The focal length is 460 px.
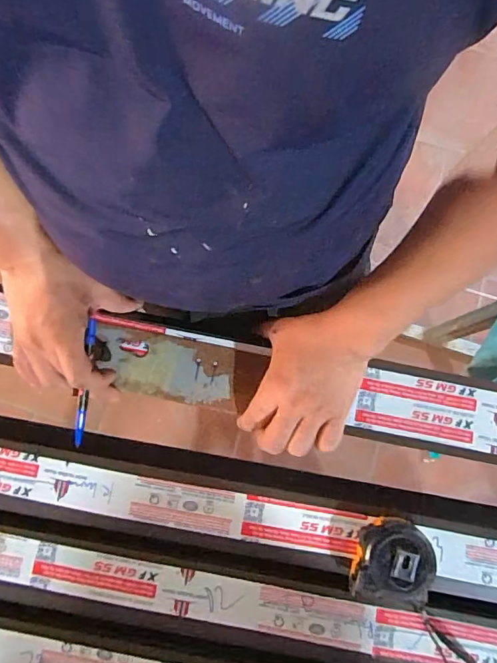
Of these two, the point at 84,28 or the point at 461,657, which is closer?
the point at 84,28

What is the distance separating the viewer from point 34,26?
0.663 feet

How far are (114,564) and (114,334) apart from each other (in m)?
0.24

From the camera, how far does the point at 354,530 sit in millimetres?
479

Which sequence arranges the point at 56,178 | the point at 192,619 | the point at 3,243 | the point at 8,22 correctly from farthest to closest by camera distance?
the point at 192,619, the point at 3,243, the point at 56,178, the point at 8,22

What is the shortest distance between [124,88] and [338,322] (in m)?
0.28

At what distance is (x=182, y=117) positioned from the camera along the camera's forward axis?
231 millimetres

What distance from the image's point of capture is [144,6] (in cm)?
18.9

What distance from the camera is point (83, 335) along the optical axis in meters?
0.45

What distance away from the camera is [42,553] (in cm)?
48.4

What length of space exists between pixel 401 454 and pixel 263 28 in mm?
1423

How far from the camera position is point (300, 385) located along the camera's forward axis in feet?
1.44

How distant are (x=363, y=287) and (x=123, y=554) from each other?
36.8 cm

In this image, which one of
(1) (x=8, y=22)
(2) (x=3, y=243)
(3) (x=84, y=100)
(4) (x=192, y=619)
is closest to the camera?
(1) (x=8, y=22)

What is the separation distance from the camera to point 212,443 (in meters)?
1.33

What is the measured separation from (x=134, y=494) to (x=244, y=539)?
0.408ft

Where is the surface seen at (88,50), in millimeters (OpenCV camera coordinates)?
(-75, -131, 211)

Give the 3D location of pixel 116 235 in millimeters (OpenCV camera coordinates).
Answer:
(-85, -63, 296)

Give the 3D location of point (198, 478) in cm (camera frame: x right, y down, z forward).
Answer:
(-5.3, 15.9, 50.3)

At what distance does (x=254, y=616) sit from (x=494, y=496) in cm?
116.4

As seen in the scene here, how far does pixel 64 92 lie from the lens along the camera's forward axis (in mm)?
233

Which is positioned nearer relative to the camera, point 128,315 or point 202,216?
point 202,216
